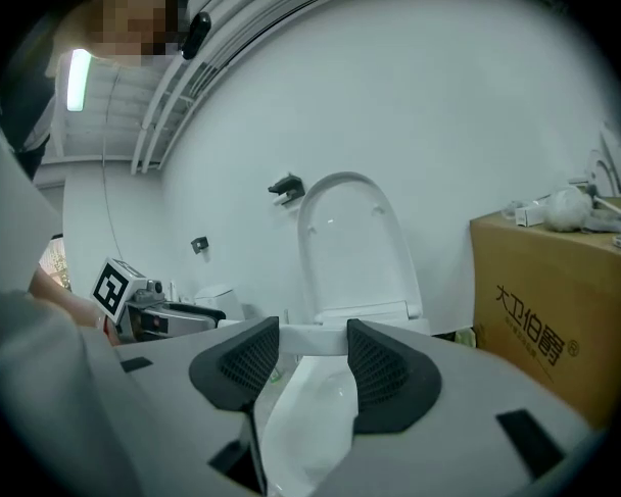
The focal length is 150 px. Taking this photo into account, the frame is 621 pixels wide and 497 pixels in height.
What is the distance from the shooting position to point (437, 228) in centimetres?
56.1

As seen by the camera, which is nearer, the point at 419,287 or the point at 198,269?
the point at 419,287

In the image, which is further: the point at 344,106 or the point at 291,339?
the point at 344,106

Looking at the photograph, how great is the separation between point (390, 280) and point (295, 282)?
0.614 m

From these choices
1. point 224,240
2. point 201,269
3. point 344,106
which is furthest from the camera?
point 201,269

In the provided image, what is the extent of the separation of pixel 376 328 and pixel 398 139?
79.4 cm

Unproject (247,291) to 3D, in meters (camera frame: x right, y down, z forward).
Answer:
(-0.514, 0.353, 1.195)

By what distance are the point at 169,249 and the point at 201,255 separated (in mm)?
1226

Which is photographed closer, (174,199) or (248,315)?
(248,315)

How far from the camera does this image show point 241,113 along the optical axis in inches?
34.91

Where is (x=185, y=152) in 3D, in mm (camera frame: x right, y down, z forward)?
(-1472, -1118, 1334)

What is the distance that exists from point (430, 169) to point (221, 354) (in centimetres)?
82.4

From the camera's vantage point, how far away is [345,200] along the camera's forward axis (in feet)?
1.761

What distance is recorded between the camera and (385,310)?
45.9 centimetres

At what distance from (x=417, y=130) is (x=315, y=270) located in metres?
0.771

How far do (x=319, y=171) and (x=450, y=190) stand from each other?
62.9 cm

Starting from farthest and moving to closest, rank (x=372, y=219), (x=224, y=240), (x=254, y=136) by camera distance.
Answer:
(x=224, y=240) → (x=254, y=136) → (x=372, y=219)

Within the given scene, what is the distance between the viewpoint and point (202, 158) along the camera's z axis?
1.181m

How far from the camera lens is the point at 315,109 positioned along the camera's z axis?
2.205ft

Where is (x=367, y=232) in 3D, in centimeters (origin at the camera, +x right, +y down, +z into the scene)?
(19.3, -5.5, 50.4)

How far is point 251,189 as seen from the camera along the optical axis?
38.18 inches

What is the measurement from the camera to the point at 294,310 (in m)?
1.011

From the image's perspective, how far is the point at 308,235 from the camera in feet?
1.975
